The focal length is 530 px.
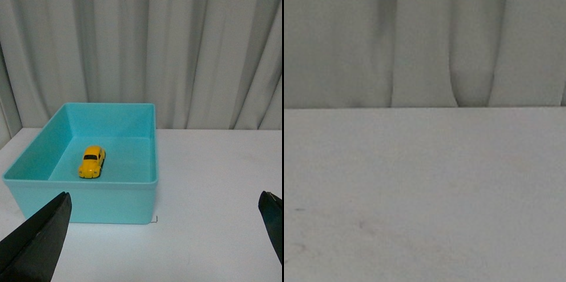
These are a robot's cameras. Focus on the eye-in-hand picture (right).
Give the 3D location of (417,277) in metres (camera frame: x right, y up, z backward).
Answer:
(-0.007, -0.115, -0.451)

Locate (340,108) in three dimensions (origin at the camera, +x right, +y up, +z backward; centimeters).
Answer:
(-11.2, 4.3, -69.4)

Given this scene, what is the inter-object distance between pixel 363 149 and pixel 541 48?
237 millimetres

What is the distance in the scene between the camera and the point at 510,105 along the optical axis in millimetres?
677

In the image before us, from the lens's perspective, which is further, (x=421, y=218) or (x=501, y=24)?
(x=501, y=24)

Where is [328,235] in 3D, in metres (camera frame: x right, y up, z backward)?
(-0.090, -0.088, -0.490)

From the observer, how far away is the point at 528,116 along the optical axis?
70.9cm

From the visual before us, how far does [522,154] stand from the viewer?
0.628 metres

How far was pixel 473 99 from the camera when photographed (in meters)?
0.672

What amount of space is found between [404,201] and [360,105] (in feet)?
0.534

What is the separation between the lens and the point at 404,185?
563mm

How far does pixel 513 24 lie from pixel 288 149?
29.4 centimetres

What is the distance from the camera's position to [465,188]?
0.564m

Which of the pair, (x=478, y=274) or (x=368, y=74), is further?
(x=368, y=74)

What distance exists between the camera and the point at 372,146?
626mm

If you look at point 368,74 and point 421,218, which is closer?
point 421,218

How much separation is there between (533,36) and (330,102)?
251 millimetres

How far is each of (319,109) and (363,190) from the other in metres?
0.191

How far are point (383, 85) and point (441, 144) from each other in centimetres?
10.0

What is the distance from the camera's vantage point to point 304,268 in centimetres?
45.1

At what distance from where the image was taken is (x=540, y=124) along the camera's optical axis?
2.275 ft
